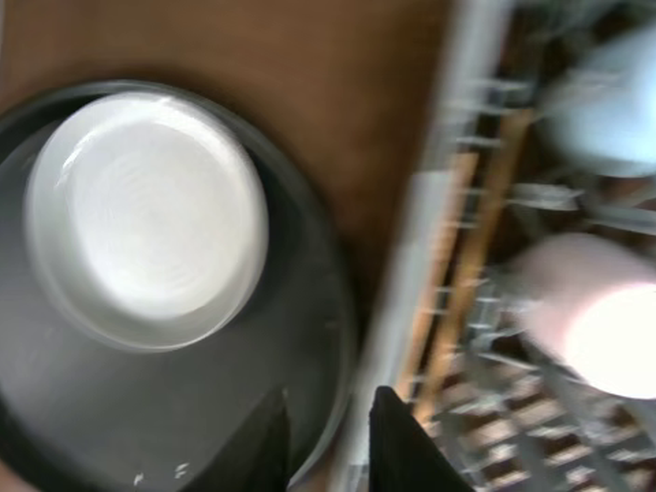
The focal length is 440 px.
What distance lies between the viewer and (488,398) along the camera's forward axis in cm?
30.8

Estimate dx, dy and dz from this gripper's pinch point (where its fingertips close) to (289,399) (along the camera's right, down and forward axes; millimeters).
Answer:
(-29, 85, 248)

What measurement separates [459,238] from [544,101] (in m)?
0.097

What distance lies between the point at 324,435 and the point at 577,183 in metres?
0.242

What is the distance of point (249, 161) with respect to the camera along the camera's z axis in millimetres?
309

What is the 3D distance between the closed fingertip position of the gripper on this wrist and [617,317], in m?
0.163

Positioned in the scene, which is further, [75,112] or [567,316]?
[75,112]

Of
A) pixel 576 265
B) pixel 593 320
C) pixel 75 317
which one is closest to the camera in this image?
pixel 593 320

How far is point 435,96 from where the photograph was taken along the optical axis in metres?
0.298

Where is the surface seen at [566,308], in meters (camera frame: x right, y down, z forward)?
(0.113, 0.029, 0.211)

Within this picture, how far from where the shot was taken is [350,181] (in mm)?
314

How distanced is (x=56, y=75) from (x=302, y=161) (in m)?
0.209

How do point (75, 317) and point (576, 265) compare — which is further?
point (75, 317)

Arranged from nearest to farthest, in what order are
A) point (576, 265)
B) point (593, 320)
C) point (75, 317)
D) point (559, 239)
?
point (593, 320)
point (576, 265)
point (559, 239)
point (75, 317)

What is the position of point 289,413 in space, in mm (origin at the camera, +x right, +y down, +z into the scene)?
(-30, 130, 345)

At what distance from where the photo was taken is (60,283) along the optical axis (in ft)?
1.113

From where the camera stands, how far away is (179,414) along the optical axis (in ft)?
1.184

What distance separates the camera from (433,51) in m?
0.295

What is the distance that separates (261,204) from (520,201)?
0.172 meters

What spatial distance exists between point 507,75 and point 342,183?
126mm

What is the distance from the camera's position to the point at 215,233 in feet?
1.082

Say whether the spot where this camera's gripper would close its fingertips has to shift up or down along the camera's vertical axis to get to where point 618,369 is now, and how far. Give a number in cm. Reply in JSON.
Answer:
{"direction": "down", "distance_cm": 2.1}

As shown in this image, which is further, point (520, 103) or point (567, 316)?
point (520, 103)

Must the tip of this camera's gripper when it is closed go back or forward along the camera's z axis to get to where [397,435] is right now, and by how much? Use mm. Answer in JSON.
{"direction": "back", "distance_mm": 25}

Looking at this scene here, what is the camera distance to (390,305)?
26.8cm

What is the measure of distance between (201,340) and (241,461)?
30.2cm

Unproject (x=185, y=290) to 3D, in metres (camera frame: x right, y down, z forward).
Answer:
(-0.111, 0.034, 0.342)
